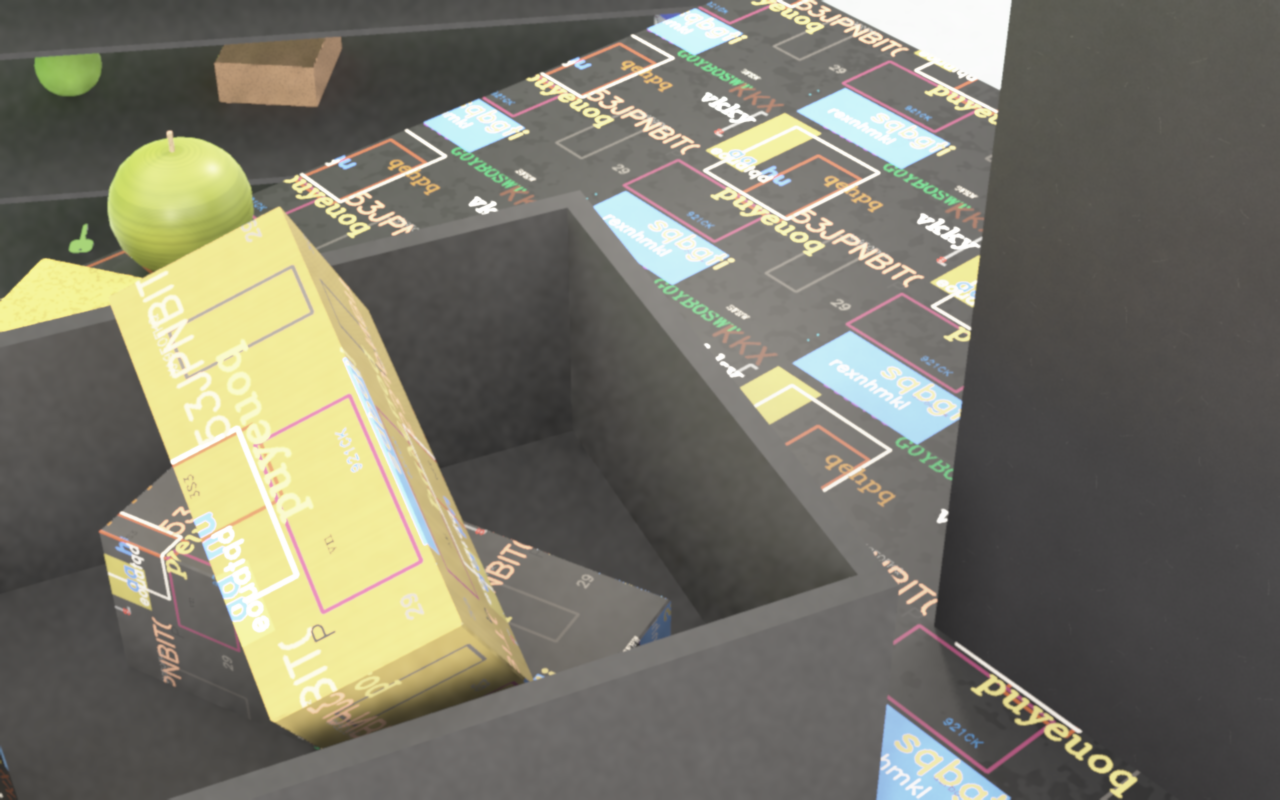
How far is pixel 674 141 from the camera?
1.128 meters

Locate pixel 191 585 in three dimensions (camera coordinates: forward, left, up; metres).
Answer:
(0.762, 0.162, -0.067)

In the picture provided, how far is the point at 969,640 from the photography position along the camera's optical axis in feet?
2.706

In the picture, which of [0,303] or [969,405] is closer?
[969,405]

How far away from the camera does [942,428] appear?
3.074 ft

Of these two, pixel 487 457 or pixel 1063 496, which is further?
pixel 487 457

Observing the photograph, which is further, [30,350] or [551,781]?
[30,350]

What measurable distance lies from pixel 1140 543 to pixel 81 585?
418 mm

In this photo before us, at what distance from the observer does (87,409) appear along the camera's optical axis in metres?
0.815

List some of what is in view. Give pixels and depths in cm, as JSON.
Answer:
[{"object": "box", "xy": [313, 488], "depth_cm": 65.6}]

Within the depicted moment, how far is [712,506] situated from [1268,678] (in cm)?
21.0

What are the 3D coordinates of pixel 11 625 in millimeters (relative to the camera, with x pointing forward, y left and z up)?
(834, 248, -89)

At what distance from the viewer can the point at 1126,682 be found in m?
0.763

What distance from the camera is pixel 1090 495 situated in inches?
28.99

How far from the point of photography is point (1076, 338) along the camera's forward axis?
2.327ft

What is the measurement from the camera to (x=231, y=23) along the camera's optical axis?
2.111 meters

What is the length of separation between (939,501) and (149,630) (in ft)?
1.089

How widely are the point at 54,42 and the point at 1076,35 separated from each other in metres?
1.612
